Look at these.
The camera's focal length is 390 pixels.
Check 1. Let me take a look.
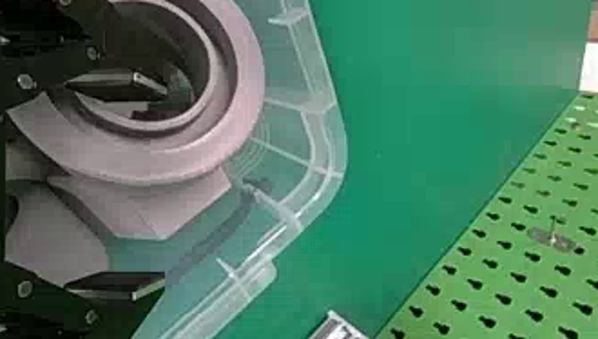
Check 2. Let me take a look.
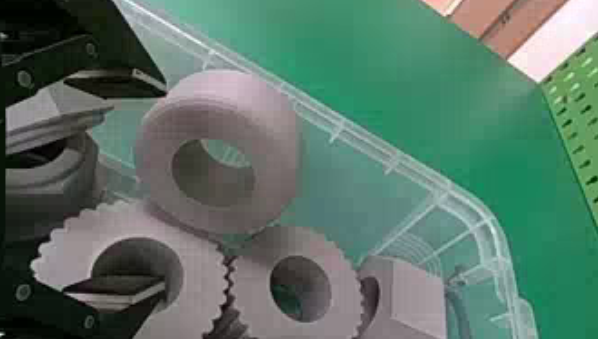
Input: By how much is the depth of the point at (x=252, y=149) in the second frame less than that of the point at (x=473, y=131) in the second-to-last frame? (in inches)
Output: 16 inches
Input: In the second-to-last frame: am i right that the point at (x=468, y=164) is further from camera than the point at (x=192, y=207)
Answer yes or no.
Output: yes
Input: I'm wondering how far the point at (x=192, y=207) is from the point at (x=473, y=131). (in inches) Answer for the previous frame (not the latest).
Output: 21 inches
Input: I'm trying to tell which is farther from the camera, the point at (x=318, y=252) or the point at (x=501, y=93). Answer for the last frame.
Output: the point at (x=501, y=93)
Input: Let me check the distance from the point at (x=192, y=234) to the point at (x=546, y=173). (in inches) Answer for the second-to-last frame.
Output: 30 inches
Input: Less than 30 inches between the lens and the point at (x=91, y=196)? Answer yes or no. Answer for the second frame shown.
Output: yes
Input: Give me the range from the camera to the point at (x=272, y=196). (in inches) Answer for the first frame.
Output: 9 inches
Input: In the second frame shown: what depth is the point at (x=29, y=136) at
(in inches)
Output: 9 inches
